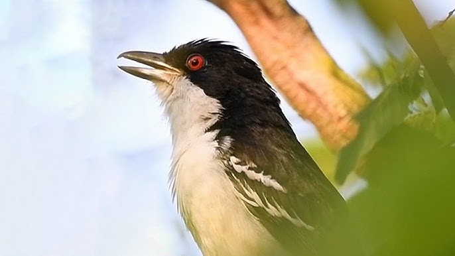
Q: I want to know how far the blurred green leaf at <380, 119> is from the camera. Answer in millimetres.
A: 465
